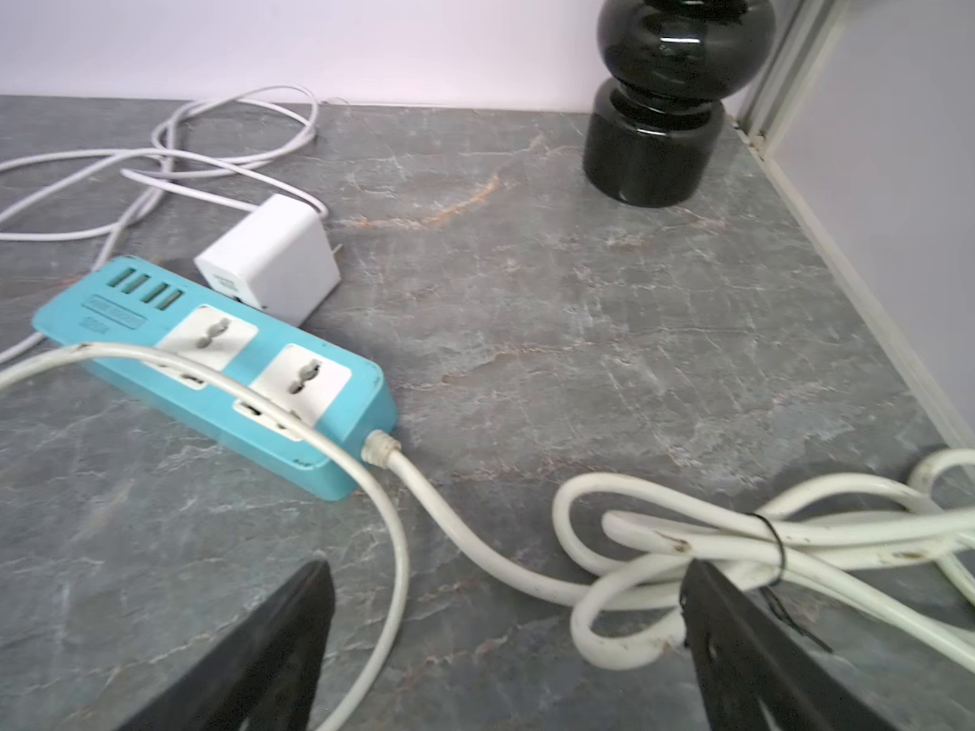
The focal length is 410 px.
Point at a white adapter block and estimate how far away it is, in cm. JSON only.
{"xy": [270, 262], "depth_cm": 19.1}
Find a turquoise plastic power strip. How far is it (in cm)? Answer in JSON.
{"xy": [131, 303], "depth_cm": 18.8}
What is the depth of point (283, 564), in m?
0.158
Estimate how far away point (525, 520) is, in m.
0.171
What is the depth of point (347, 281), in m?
0.247
